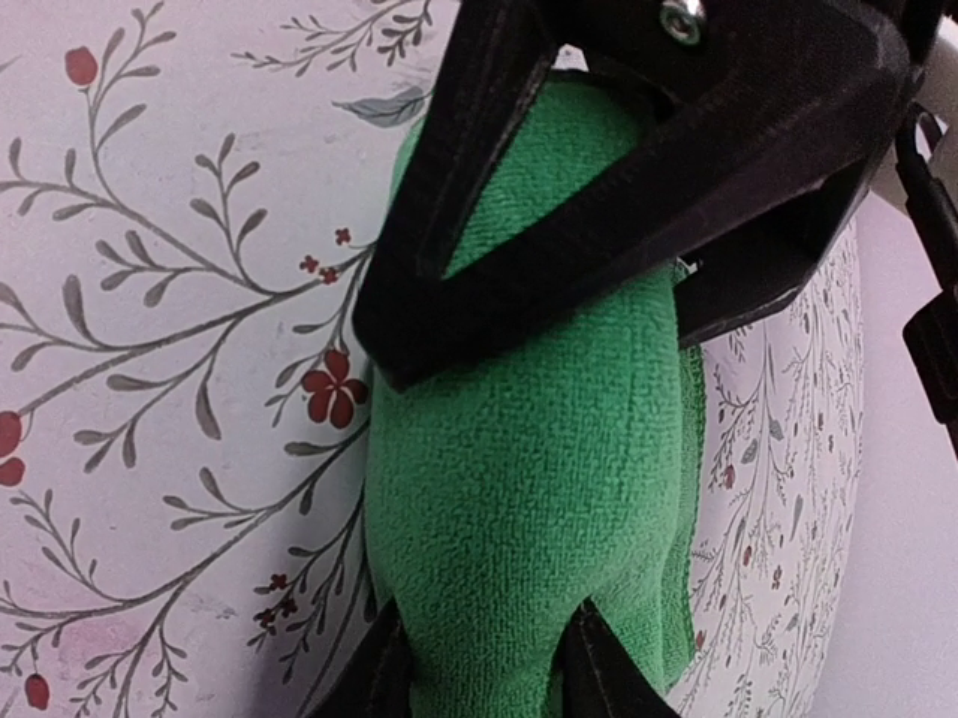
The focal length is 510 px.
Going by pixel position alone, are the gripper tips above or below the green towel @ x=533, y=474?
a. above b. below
b
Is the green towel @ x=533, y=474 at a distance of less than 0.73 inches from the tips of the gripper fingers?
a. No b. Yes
a
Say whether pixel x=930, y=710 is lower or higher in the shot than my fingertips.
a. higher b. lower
b
